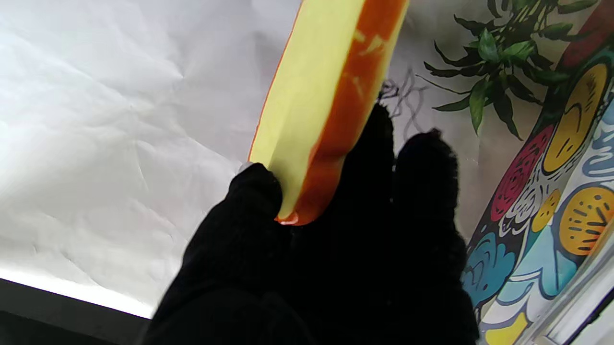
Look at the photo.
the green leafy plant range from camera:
628 millimeters.
